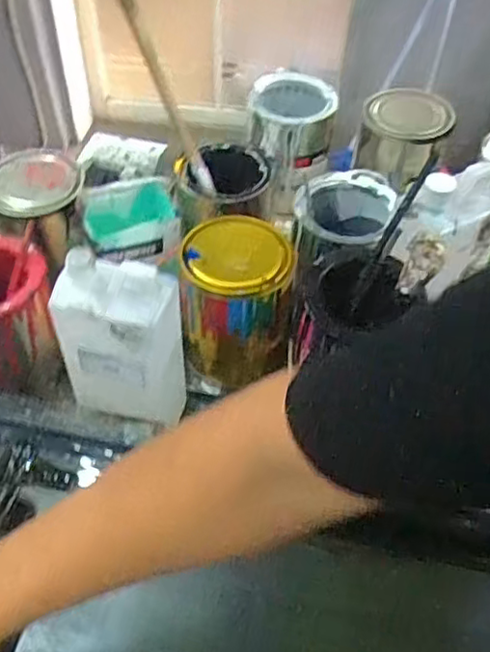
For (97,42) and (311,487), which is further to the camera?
(97,42)

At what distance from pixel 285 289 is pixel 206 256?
0.256ft

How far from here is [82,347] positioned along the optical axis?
562 millimetres

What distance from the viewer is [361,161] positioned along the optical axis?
788 mm

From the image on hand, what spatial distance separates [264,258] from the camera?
0.603 metres

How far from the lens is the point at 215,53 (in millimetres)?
2092

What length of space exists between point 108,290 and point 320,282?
0.196 meters

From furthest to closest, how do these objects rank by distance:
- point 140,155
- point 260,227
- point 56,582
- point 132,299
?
point 140,155, point 260,227, point 132,299, point 56,582

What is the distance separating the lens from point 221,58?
2.107 m

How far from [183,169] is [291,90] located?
22.8 centimetres

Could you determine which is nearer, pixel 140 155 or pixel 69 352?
pixel 69 352

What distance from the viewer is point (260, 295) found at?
1.915 ft

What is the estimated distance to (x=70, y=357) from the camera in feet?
1.896

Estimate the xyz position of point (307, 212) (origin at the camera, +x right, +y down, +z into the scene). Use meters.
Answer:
(0.063, -0.116, 0.667)

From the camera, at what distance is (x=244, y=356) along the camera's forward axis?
2.326 feet

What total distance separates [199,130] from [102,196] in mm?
1666

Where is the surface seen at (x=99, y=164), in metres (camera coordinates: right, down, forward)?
(-0.212, -0.237, 0.948)

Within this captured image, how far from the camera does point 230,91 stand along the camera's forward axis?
2296 millimetres

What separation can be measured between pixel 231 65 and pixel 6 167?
1604mm

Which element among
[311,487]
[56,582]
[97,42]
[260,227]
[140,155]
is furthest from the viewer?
[97,42]

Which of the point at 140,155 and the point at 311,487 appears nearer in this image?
the point at 311,487

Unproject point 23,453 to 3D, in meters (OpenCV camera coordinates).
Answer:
(-0.211, 0.121, 0.629)

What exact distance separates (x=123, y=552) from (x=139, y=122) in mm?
2182
